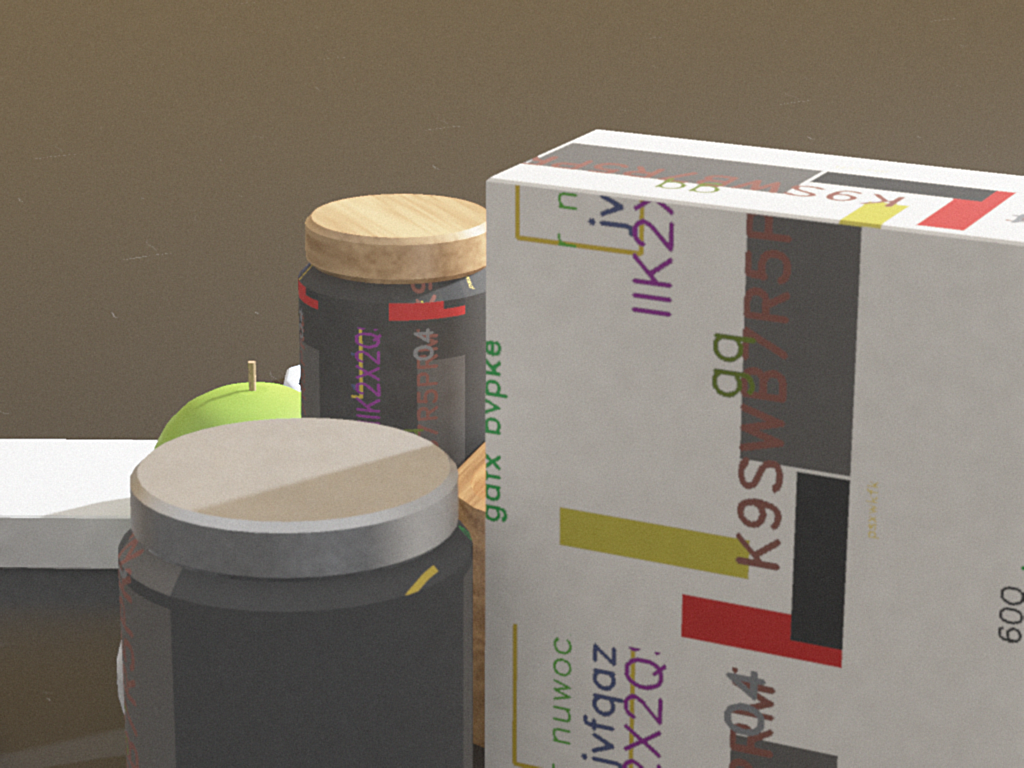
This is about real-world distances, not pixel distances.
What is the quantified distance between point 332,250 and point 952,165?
78.7cm

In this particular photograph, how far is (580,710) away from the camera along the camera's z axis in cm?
66.0

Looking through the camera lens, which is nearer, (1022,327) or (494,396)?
(1022,327)

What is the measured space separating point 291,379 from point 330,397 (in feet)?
0.954

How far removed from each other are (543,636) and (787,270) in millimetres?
117

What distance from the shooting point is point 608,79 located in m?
1.799

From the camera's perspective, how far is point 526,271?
0.633 metres

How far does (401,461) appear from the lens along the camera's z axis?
0.659m

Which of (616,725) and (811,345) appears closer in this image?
(811,345)

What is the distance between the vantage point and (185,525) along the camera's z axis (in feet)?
2.048

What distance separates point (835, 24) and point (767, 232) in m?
1.430

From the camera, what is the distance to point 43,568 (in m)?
0.952

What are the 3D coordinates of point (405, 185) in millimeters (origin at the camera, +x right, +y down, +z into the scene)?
(-60, -111, 1507)

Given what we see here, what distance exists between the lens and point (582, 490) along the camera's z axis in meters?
0.643

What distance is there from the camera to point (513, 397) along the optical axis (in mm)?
644

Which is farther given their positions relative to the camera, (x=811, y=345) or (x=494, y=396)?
(x=494, y=396)

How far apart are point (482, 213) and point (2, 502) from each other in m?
0.217

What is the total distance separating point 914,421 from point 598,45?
1341mm

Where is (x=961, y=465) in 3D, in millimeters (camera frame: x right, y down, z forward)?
(99, 18, 597)

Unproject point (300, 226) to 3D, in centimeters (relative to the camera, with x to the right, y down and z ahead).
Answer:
(-11.1, -8.3, 141.8)

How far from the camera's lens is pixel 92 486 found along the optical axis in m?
0.974
